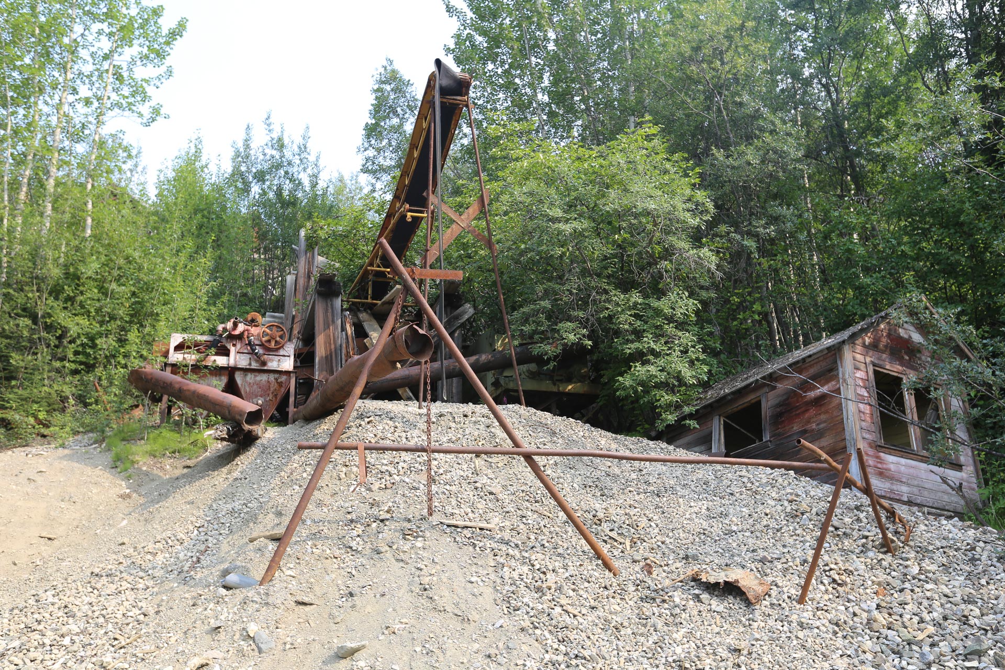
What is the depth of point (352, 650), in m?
4.445
